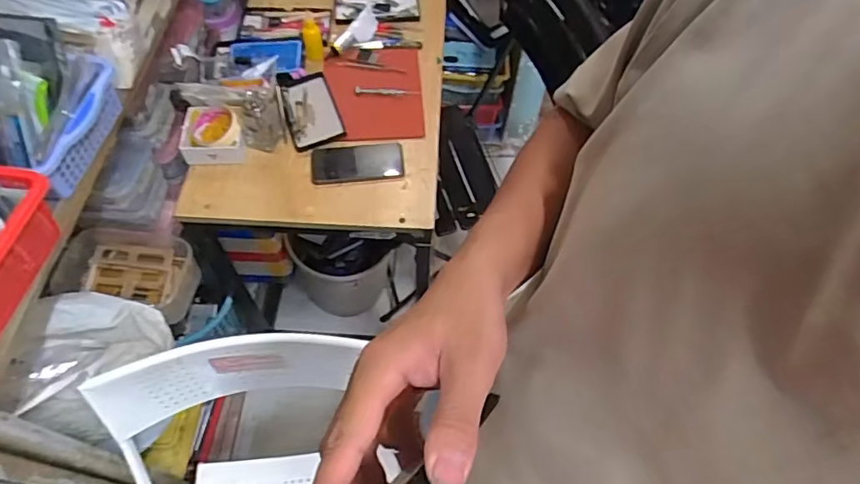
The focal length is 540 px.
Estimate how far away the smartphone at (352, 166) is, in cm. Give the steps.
Edge pixels: (310, 167), (404, 159)
Physical size across the view ≈ 17.4 cm
Apparent size = √((404 - 310)² + (167 - 159)²) = 94 px
Depth = focal length × physical size / apparent size = 540 × 17.4 / 94 = 100.0 cm
